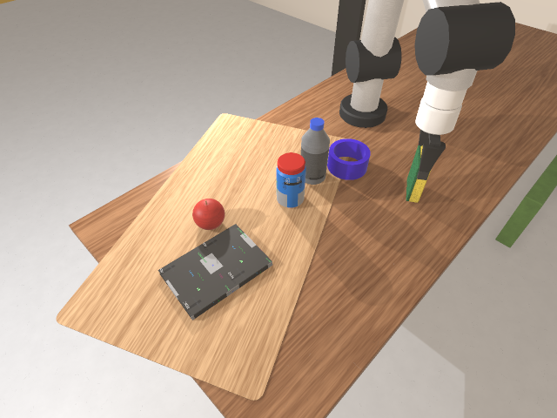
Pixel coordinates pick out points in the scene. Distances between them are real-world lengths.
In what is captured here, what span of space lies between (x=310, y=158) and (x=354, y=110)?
0.300m

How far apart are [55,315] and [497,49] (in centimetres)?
172.8

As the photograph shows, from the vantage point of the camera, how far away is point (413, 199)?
0.835 meters

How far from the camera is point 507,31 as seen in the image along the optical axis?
1.862ft

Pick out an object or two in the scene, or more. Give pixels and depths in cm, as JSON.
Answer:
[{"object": "book", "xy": [214, 270], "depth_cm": 71.2}, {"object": "bottle", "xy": [315, 151], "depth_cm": 81.3}, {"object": "jar", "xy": [291, 179], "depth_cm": 76.6}]

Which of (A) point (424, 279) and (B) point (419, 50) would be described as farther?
(A) point (424, 279)

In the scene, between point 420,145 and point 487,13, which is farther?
point 420,145

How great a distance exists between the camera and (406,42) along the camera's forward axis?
1404 mm

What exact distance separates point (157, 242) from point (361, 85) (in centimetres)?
64.8

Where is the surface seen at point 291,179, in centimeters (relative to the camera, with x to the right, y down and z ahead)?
(2.6, -6.0, 76.6)

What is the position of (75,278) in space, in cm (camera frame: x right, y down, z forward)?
(-90.4, 30.8, 165.7)

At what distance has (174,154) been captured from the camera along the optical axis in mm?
2229

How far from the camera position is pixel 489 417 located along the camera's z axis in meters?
1.277

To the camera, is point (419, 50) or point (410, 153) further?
point (410, 153)

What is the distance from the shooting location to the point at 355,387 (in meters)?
1.344

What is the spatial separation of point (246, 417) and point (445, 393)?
106.4 centimetres

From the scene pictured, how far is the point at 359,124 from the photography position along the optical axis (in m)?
1.033

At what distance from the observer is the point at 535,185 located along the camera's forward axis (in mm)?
1606
